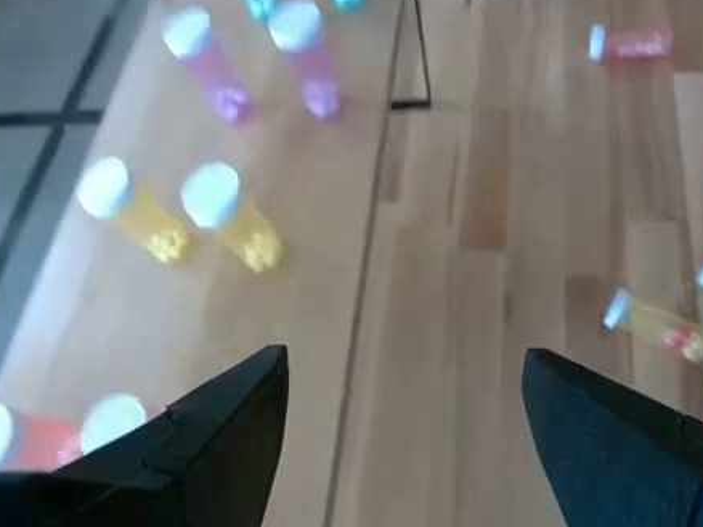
Should someone behind the camera, looking the same way, grab the yellow bottle at [117, 200] with their left or right hand to avoid reaching across their body?
a. left
b. right
Answer: a
If one sentence says the white cap at [211, 192] is not left of centre and another says the white cap at [211, 192] is not right of centre, which sentence is wrong, the first or the second?
a. the first
b. the second
Answer: a
